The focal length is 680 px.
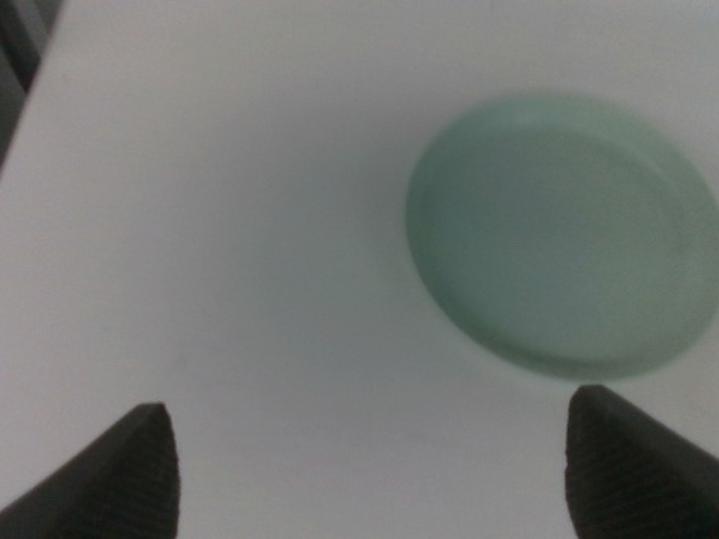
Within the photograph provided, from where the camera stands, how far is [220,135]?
1.355 feet

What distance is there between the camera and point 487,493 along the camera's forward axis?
338mm

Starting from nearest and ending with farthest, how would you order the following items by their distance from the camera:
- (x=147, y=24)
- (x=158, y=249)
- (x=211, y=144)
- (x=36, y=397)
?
(x=36, y=397) → (x=158, y=249) → (x=211, y=144) → (x=147, y=24)

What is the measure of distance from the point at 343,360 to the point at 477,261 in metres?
0.096

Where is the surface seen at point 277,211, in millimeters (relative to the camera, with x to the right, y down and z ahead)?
(-48, -34, 395)

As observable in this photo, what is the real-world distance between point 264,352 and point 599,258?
19.8 cm

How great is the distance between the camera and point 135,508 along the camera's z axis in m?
0.098

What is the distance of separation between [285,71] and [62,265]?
0.182m

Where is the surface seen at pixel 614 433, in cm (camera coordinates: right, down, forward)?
(3.7, 2.4, 10.0)

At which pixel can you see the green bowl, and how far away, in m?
(566, 232), 0.398 m

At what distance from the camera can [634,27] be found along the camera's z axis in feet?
1.557

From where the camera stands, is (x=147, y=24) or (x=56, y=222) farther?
(x=147, y=24)

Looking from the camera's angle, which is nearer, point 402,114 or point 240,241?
point 240,241

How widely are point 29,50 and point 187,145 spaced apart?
0.369ft

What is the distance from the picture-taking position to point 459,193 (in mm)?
404

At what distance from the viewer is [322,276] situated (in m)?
0.380

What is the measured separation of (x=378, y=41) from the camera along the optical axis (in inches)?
17.81

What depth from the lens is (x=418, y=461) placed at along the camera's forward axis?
34.2cm
